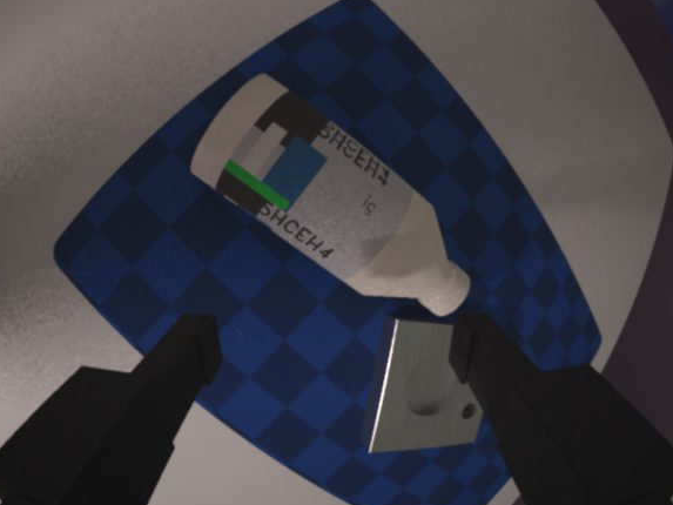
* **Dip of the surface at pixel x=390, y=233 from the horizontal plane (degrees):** 8
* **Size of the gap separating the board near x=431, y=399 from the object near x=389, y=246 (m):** 0.01
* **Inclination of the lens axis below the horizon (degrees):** 73
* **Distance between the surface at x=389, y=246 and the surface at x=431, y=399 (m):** 0.13
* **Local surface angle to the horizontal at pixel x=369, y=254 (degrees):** 33
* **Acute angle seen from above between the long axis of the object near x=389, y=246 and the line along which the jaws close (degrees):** 36
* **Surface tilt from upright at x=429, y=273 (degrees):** 58
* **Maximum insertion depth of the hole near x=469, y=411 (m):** 0.01
